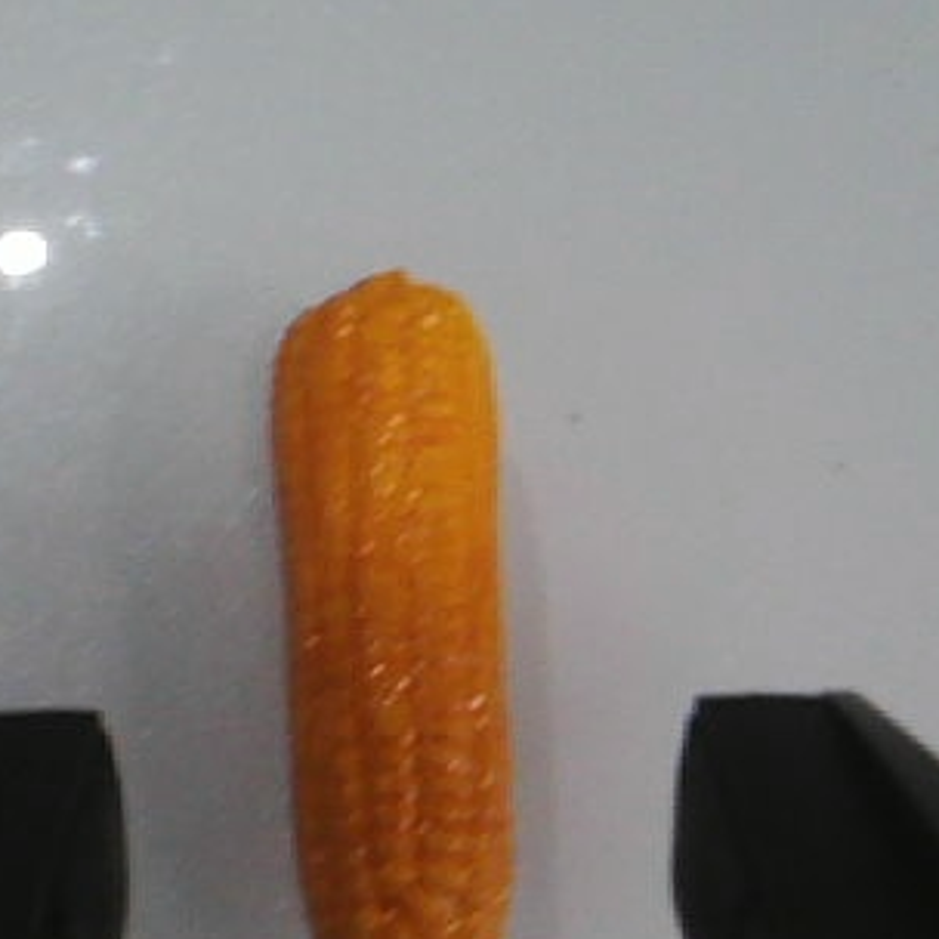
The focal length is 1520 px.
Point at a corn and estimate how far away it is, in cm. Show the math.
Location: (384, 409)
Endpoints: (290, 672), (503, 659)
Span in pixels = sqrt((503 - 290)^2 + (672 - 659)^2) = 213 px
Actual span ≈ 3.8 cm
Depth = focal length * actual span / span in pixels = 1520 * 3.8 / 213 = 27.1 cm
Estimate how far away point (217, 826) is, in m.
0.291
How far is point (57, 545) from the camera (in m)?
0.313
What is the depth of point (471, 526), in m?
0.275
